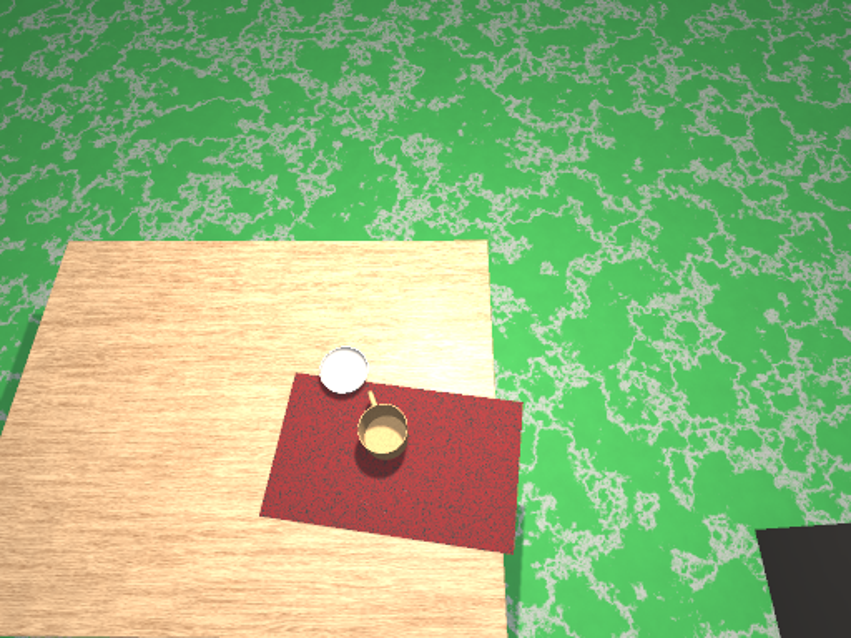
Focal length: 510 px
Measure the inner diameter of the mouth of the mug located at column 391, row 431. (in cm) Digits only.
9.2
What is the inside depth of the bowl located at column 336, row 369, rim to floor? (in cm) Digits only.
2.9
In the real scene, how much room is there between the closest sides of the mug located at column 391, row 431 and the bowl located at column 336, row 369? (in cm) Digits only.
3.0
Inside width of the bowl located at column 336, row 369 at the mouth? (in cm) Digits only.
10.0
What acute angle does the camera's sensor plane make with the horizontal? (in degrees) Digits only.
24
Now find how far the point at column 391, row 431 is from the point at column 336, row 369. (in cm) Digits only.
18.0
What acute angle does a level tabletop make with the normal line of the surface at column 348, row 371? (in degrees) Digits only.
89
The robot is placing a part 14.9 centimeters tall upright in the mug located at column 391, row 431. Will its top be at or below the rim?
no
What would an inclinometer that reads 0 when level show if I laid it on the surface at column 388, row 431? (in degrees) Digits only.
0
